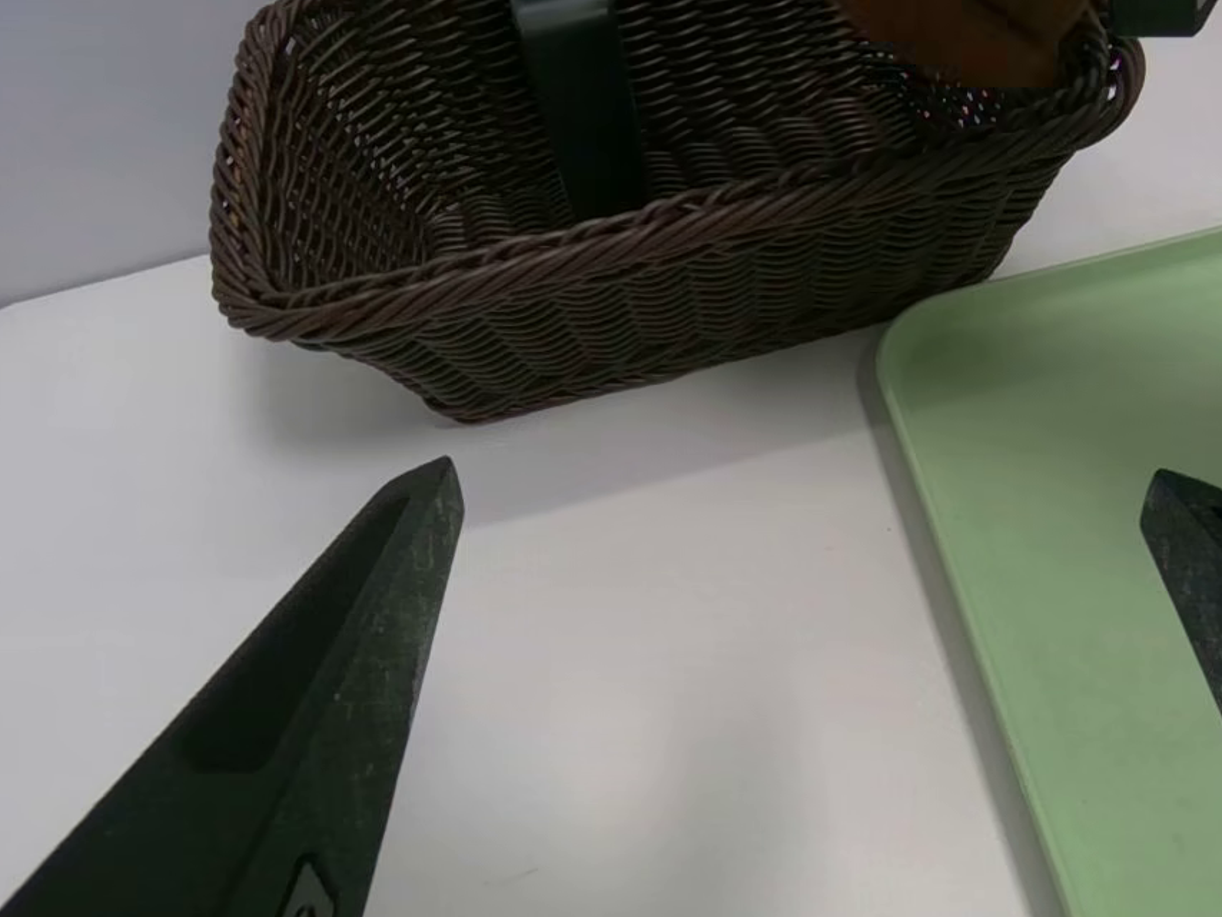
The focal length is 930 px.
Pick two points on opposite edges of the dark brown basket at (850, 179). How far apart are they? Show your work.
True span ≈ 27.7 cm
Edge pixels: (212, 208), (1033, 208)
Span in pixels = 1033 − 212 = 821 px
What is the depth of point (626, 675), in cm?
30.0
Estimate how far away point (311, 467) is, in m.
0.375
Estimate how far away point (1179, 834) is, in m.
0.246
